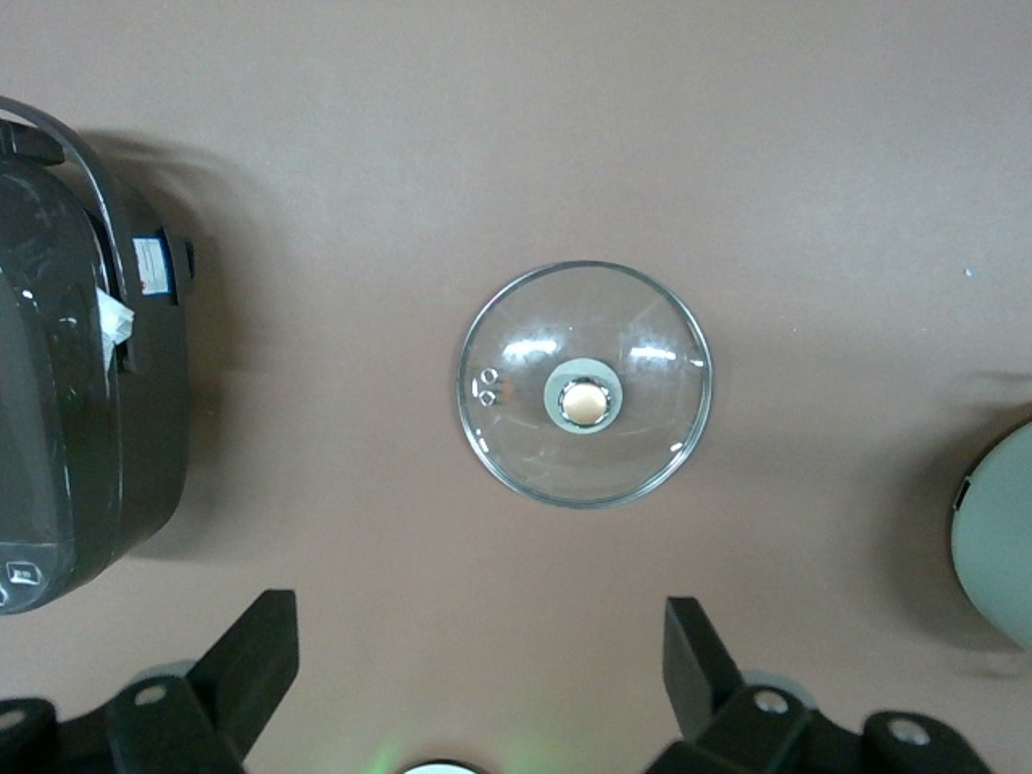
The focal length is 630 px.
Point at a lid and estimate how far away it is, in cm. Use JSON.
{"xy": [586, 370], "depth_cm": 55.4}
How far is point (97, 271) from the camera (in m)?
0.448
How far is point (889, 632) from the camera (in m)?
0.644
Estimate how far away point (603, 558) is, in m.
0.638
